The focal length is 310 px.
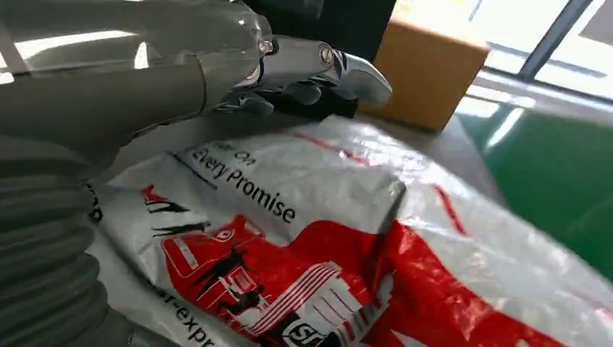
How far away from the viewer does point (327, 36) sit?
242mm

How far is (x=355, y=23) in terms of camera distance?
9.23 inches

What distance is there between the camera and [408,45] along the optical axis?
0.283m

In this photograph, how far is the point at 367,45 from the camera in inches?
9.61

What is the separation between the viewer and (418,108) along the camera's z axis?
0.318 m

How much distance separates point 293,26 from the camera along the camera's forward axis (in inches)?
9.45

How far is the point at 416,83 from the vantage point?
303 mm

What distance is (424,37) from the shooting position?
0.279m
